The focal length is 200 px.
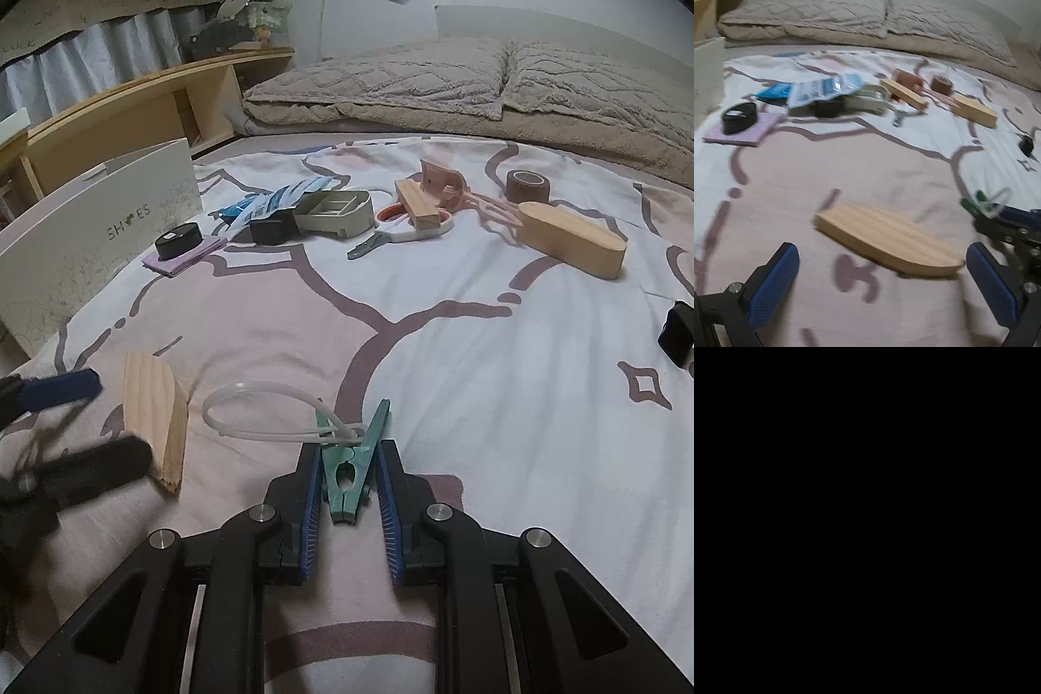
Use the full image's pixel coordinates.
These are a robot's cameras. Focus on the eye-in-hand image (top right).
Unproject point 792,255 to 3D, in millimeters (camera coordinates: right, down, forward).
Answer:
(-42, 45, 100)

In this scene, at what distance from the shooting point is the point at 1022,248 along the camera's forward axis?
9.6cm

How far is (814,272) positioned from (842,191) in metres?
0.066

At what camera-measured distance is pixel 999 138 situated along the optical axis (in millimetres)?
262

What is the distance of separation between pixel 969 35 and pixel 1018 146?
0.737 m

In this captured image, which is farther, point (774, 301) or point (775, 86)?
point (775, 86)

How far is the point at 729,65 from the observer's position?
12.24 inches

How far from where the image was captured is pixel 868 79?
1.094 feet

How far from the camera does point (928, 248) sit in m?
0.116

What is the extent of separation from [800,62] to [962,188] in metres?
0.378

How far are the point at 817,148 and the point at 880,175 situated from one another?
67 mm

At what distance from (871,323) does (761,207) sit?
111mm

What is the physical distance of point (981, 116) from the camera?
0.279 metres

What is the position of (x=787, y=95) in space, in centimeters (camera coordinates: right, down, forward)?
(-10.9, -10.7, 24.4)

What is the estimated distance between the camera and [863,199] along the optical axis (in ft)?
0.500

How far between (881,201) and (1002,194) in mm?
130

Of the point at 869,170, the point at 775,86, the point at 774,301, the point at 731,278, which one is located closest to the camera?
the point at 774,301

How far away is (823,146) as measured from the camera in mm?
192

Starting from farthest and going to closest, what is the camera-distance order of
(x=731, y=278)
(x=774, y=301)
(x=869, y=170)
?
(x=869, y=170)
(x=731, y=278)
(x=774, y=301)

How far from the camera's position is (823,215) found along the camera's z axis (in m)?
0.127

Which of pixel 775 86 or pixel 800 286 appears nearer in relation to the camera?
pixel 800 286

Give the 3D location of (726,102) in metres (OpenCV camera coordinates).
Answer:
(-0.227, -0.117, 0.251)

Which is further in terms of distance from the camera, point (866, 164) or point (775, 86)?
point (775, 86)
